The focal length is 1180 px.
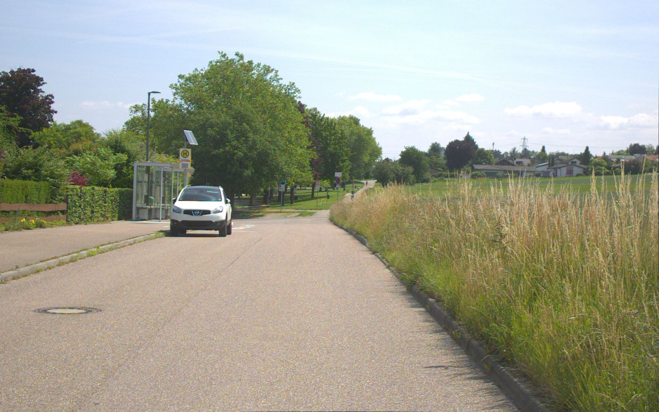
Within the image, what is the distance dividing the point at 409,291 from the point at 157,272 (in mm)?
5017

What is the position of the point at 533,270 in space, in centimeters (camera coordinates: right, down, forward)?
(176, 58, 1006)

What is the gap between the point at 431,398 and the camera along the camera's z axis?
8607mm

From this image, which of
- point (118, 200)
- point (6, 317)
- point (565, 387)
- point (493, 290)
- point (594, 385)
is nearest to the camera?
point (594, 385)

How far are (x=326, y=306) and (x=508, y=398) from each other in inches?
254

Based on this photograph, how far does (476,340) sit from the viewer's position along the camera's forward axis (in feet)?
35.3

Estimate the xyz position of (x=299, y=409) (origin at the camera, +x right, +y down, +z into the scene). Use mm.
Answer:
(-189, 1412, 8058)

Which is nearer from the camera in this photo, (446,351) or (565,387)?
(565,387)

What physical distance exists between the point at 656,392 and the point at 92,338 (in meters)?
7.22

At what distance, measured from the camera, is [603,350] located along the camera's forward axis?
6.65 meters

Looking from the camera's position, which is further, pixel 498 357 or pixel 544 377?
pixel 498 357

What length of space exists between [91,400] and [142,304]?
256 inches

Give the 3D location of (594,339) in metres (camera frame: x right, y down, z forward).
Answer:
(1.69, 0.87, 7.46)

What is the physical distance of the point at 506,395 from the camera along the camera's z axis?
8700 millimetres

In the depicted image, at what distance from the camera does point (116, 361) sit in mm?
10136

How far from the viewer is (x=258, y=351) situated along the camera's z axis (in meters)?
10.8

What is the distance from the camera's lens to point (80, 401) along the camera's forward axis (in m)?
8.22

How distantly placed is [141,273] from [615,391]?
572 inches

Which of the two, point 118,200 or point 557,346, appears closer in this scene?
point 557,346

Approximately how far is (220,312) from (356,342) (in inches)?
122

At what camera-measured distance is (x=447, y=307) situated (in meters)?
13.7

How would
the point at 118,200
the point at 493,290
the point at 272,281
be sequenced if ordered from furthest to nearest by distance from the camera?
the point at 118,200 → the point at 272,281 → the point at 493,290

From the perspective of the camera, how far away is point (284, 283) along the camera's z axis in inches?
719
